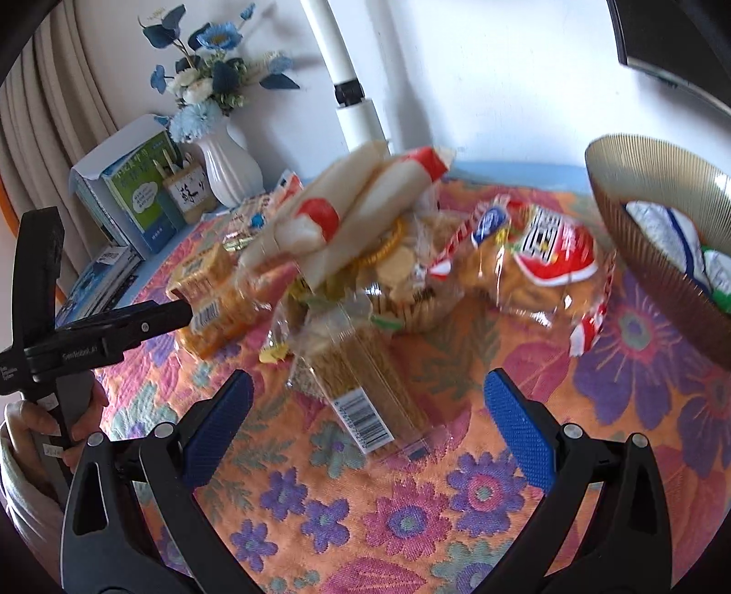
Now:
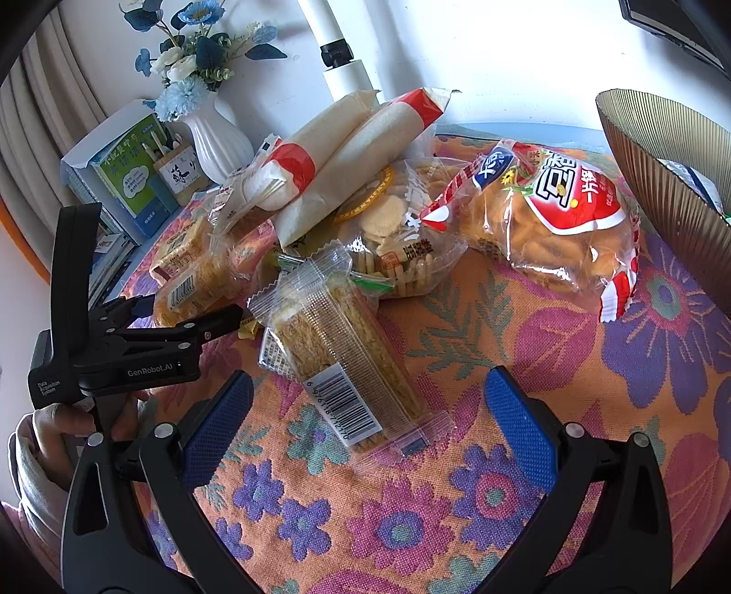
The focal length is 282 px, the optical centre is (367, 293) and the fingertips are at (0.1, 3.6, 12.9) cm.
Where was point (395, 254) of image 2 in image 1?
[405, 298]
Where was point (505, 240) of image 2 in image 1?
[495, 288]
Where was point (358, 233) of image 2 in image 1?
[374, 278]
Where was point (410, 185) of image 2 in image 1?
[418, 237]
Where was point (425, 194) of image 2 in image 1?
[431, 246]
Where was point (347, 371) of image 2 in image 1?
[368, 394]
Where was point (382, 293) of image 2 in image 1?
[394, 330]
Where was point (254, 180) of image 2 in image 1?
[287, 229]
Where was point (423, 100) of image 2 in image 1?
[432, 158]
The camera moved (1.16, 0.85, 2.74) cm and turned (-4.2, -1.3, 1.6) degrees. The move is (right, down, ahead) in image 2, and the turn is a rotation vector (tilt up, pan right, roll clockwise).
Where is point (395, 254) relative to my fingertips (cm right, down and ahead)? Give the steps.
Match in image 1: (405, 298)
Lens distortion: small
With the camera's turn undone = (405, 298) rotated by (4.2, 1.3, -1.6) degrees = (411, 276)
Parallax in y = 276 - 254 = 22 px
Pixels from centre = 276 - 293 = -17 px
Depth = (focal length × move down - pixels from centre × move ahead) / parallax = (282 × 0.85 - (-17) × 2.74) / 22 = (239.7 - (-46.58)) / 22 = 286.28 / 22 = 13.0 cm
Right of the camera = (x - centre x) × depth / focal length = (395 - 367) × 13.0 / 282 = 1.3 cm
Down from the camera = (y - centre y) × depth / focal length = (254 - 293) × 13.0 / 282 = -1.8 cm
Offset = (right, down, depth) - fingertips = (1.3, -1.8, 13.0) - (0.1, 3.6, 12.9) = (1.2, -5.4, 0.1) cm
Would closing now pinch that exact spot? no
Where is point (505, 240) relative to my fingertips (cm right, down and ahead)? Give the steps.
Match in image 1: (495, 288)
Lens distortion: too large to triangulate
Depth by eye ≈ 11.3 cm
Right of the camera ≈ 6.1 cm
Down from the camera ≈ -2.4 cm
Offset = (right, down, depth) - fingertips = (6.1, -2.4, 11.3) - (0.1, 3.6, 12.9) = (6.0, -6.0, -1.6) cm
Would closing now pinch that exact spot? no
